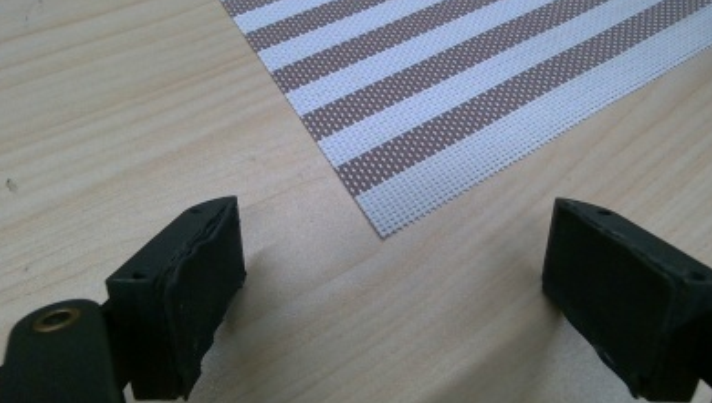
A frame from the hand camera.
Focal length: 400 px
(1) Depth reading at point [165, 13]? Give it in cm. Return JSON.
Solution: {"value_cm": 15.1}
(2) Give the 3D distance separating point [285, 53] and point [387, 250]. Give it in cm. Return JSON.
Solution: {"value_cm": 8.1}
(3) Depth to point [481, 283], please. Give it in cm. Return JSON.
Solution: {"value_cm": 10.2}
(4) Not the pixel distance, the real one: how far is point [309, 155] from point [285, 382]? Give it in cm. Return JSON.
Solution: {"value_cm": 6.3}
